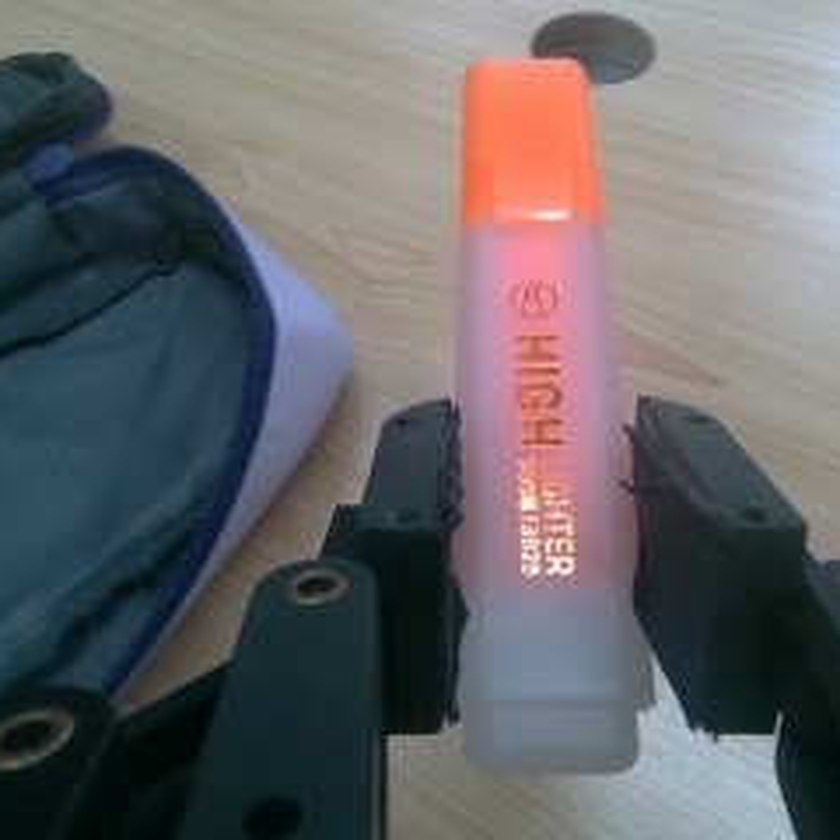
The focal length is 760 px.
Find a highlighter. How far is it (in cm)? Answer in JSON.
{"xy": [554, 656], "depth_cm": 8.0}
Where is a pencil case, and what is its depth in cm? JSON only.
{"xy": [43, 362], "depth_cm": 21.6}
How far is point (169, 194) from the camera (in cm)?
21.8
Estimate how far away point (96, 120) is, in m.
0.231
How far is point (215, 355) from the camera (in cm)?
20.9
